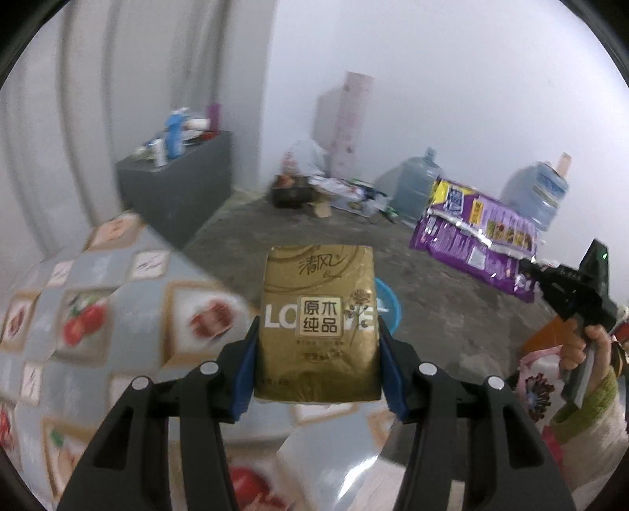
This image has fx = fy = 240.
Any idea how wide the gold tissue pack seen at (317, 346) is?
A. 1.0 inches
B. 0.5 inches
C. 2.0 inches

C

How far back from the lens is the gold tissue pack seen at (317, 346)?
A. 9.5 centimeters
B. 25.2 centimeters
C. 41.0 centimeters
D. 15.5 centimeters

A

